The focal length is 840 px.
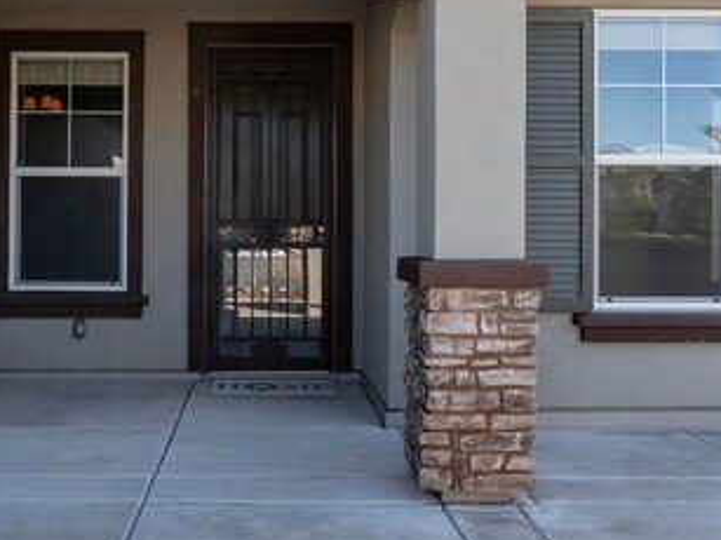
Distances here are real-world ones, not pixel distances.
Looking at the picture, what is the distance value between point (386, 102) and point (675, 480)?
2.96 metres

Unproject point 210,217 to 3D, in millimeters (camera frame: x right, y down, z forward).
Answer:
(-1282, -452, 7012)

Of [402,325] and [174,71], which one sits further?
[174,71]

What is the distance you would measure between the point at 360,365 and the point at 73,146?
3.05m

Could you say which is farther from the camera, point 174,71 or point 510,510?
point 174,71

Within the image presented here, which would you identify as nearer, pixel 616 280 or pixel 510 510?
pixel 510 510

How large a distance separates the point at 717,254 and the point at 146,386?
4.38 metres

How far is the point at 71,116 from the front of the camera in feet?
22.7

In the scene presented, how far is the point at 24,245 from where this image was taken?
6.96 meters

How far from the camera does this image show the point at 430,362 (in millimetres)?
4287

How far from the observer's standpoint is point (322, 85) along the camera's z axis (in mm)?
6981

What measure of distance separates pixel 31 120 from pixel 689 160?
16.9ft

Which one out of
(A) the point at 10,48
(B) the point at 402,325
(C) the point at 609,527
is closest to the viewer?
(C) the point at 609,527

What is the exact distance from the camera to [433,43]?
14.0 feet

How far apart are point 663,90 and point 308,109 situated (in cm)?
277

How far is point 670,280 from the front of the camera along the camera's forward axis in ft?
19.6

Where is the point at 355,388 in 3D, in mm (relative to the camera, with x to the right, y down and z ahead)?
(-54, 938, 6816)

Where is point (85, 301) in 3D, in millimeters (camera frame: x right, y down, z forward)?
(-2300, 262, 6872)

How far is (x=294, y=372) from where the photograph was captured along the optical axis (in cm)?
718

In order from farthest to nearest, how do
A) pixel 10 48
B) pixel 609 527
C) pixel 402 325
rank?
pixel 10 48
pixel 402 325
pixel 609 527

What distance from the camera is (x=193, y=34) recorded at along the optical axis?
22.4 feet

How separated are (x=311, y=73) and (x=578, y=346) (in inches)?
122

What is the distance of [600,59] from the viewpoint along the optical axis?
5779 millimetres
